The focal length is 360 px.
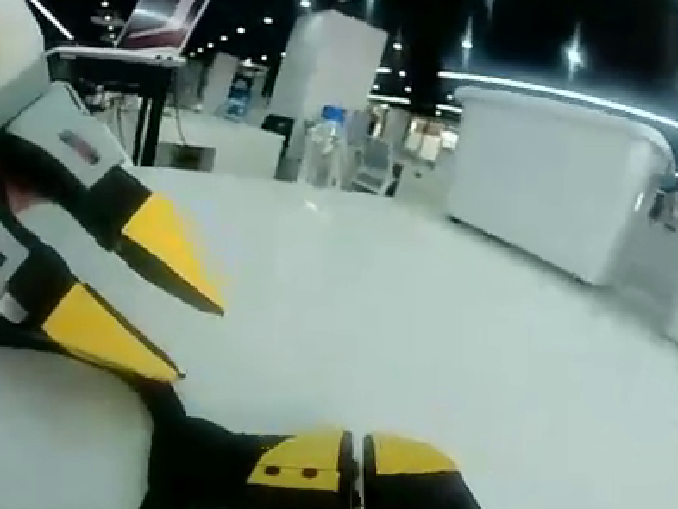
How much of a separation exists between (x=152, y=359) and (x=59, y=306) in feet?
0.125

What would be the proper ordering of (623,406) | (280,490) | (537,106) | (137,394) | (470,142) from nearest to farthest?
1. (280,490)
2. (137,394)
3. (623,406)
4. (537,106)
5. (470,142)

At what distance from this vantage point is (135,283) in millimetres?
198

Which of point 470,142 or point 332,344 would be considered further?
point 470,142

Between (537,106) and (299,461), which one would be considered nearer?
(299,461)

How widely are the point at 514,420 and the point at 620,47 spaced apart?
412.1cm

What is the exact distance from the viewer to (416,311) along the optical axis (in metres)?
0.265

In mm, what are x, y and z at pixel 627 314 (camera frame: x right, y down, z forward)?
(418, 89, 407)

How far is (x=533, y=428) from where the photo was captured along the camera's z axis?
154 mm

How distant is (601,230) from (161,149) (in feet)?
6.142

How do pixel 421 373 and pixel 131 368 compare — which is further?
pixel 421 373

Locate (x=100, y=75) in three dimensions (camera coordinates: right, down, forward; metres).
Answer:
(-0.454, -0.333, 0.517)

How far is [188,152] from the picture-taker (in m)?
1.772

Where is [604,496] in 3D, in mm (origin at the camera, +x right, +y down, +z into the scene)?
(119, 112, 106)

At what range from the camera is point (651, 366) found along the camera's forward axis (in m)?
0.252

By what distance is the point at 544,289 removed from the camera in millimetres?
420

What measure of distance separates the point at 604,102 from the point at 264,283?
4.975m

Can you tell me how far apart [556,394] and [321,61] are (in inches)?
192.34

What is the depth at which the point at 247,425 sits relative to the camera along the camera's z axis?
12.6cm

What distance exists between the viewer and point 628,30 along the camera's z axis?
2074 mm

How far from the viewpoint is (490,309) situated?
0.999 ft

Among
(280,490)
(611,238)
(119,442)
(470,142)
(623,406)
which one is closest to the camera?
(280,490)

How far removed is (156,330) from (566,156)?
1.945ft
